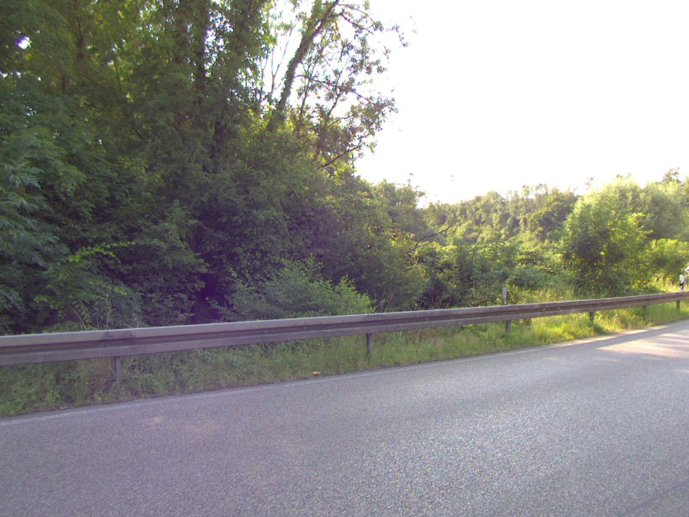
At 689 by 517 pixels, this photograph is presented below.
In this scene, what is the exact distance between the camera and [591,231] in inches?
784

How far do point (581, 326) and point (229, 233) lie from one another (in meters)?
10.4

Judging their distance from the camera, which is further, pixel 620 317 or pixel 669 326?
pixel 620 317

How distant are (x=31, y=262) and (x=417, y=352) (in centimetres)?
736

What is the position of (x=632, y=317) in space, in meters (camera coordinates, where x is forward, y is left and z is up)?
(15.25, -8.39, -1.66)

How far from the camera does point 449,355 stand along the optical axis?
8.56 m

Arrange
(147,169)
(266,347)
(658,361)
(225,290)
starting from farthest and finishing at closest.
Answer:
(225,290) > (147,169) > (658,361) > (266,347)

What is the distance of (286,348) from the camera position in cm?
787

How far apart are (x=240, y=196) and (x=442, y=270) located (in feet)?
37.0

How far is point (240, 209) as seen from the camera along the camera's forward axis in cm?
1425

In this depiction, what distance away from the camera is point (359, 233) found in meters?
20.2

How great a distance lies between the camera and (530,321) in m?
11.4

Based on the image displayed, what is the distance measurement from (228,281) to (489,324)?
20.4 ft

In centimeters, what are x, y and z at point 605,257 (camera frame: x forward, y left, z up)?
(1973, -989, 4)

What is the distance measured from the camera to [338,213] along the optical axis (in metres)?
16.5

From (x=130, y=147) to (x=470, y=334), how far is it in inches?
423

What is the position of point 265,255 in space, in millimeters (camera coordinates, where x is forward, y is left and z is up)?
(16087, 2653, 103)

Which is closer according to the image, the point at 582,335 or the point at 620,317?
the point at 582,335

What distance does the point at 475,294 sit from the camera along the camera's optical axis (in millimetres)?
19672

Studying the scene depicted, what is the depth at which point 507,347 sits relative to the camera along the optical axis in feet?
31.7

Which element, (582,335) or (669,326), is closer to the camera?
(582,335)

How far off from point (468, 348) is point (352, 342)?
248cm

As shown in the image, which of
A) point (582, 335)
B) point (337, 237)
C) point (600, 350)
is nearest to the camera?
point (600, 350)
